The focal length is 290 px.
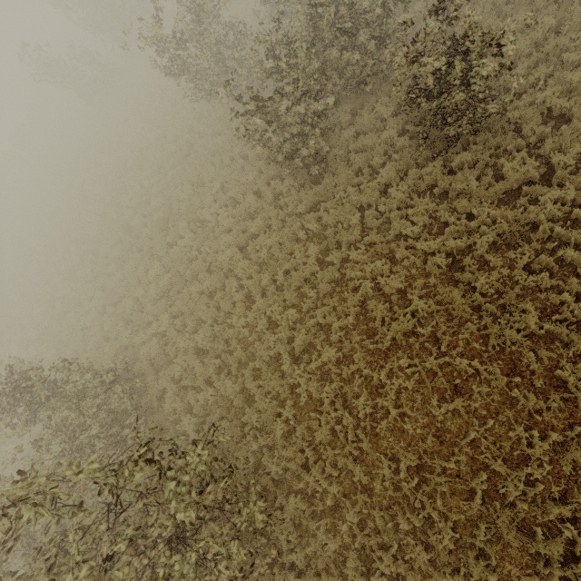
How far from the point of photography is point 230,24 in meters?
12.7

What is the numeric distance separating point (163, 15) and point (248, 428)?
108 ft

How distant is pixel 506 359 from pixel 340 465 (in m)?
4.63

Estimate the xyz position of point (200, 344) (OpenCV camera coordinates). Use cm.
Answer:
(-315, 188, 1013)

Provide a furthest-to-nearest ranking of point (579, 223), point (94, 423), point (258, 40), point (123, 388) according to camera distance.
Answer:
1. point (123, 388)
2. point (94, 423)
3. point (258, 40)
4. point (579, 223)

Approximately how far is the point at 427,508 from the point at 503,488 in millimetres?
1520

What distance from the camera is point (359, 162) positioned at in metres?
10.0

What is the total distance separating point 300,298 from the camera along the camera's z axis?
9602 mm

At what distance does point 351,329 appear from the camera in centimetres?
845

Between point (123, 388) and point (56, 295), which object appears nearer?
point (123, 388)

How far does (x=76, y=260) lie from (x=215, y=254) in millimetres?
10352

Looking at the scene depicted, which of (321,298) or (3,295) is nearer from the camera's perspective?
(321,298)

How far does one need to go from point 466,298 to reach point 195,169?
1347 centimetres

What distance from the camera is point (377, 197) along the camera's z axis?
368 inches

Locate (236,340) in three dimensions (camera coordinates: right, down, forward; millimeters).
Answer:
(-1871, 1745, 10062)

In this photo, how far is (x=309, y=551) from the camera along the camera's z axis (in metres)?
6.97

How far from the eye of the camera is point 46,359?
14.1 meters

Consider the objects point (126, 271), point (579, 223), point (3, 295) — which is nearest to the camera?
point (579, 223)

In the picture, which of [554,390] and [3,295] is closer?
[554,390]

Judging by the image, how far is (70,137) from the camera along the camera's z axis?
83.7 ft

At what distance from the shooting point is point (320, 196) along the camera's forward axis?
10.1 m

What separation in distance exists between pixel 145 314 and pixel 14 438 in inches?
373

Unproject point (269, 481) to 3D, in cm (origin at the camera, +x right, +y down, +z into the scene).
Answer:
(-57, 506, 770)
